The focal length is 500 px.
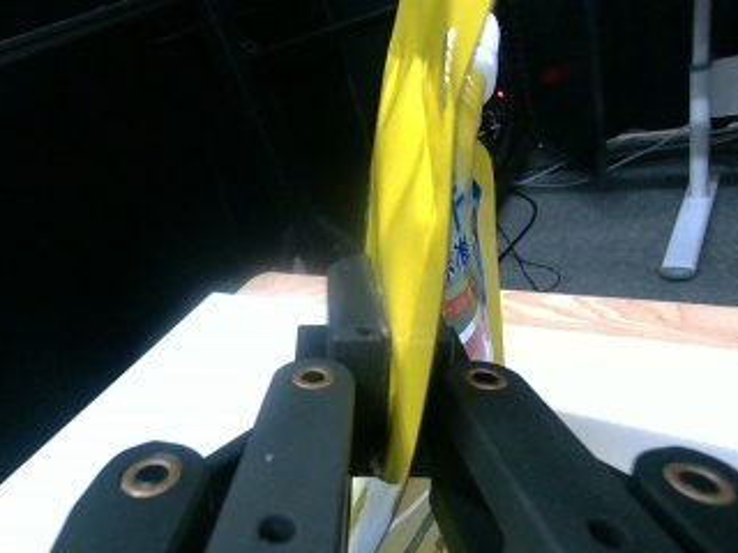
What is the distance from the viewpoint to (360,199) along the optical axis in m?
1.605

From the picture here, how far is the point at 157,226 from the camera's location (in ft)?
3.900

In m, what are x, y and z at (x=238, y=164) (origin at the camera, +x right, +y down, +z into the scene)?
(-0.373, -0.319, 1.397)

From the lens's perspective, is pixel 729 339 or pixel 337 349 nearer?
pixel 337 349

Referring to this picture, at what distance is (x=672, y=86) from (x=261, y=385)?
6.286 ft

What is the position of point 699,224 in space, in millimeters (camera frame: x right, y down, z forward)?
(856, -136, 1390)

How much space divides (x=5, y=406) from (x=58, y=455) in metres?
0.680

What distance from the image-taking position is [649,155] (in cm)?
184.2

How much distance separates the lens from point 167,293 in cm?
122.3

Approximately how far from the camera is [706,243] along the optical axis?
1.380 meters

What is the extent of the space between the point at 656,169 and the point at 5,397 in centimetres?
195.1

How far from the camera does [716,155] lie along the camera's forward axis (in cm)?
170.6

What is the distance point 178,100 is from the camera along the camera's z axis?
1217 millimetres

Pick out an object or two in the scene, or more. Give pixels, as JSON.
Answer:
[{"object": "yellow pouch", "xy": [423, 208]}]

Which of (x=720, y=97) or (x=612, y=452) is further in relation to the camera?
(x=720, y=97)

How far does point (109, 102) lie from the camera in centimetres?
106.4

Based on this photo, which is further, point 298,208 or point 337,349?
point 298,208

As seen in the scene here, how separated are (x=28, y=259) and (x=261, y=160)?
66.9 cm
